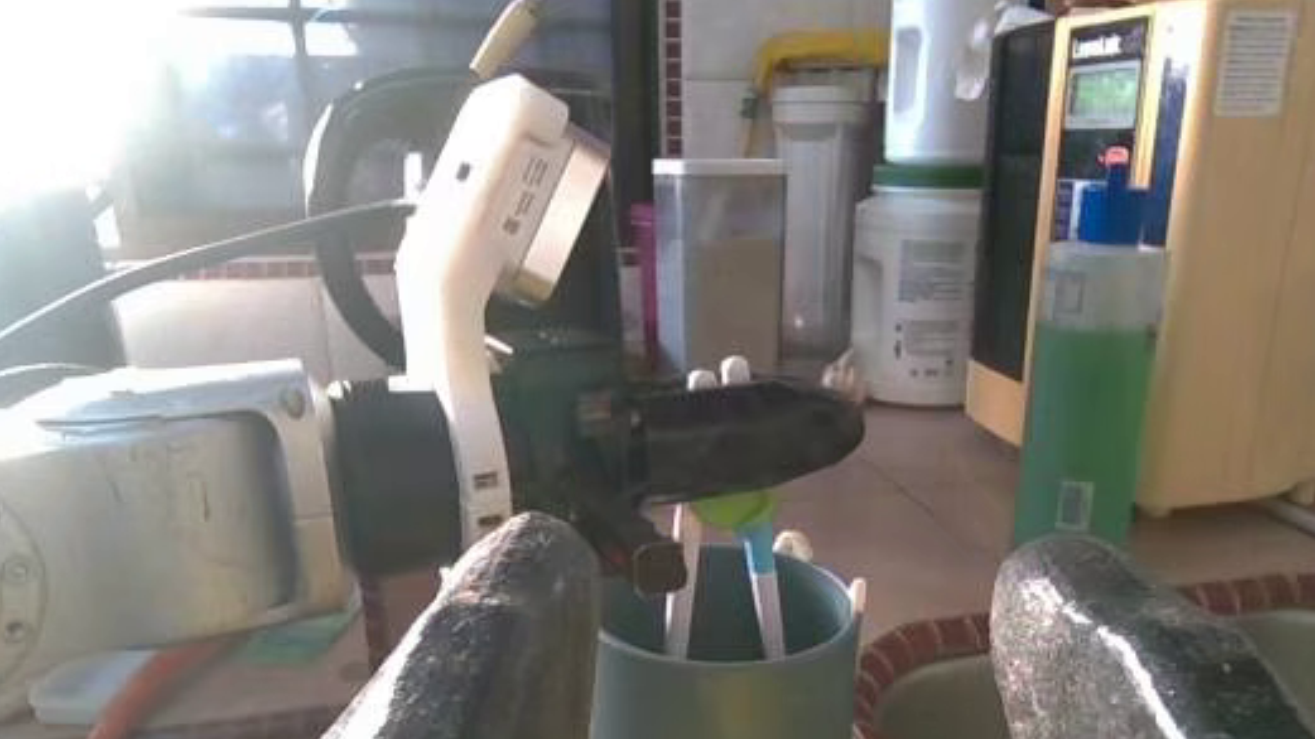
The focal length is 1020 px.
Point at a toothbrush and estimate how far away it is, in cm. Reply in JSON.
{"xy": [672, 611], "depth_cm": 29.8}
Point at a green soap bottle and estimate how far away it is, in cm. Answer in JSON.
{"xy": [1104, 281], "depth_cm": 48.2}
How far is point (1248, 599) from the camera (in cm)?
53.3
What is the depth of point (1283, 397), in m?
0.579
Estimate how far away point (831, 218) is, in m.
1.015
